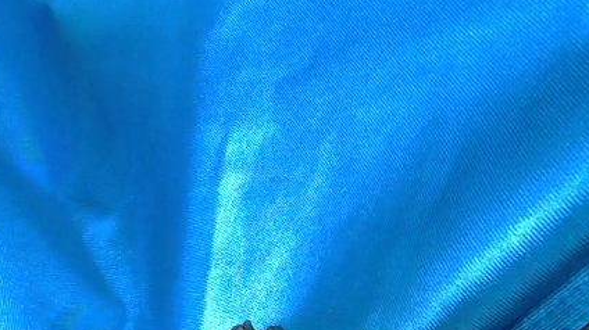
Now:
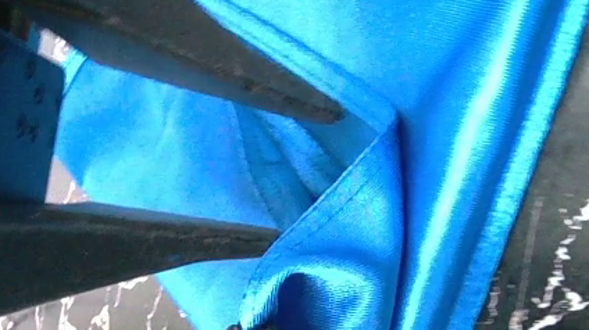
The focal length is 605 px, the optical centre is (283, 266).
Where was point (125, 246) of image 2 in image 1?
moved
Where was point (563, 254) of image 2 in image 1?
out of view
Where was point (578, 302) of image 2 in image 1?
out of view
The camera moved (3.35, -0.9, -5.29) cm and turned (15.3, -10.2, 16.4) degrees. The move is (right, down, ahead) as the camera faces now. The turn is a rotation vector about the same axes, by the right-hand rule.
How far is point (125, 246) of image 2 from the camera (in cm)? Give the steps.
In image 1: it moved, so can't triangulate
Depth by eye ≈ 13.3 cm
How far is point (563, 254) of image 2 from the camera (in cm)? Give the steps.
In image 1: out of view, so can't triangulate
Depth by eye ≈ 12.8 cm
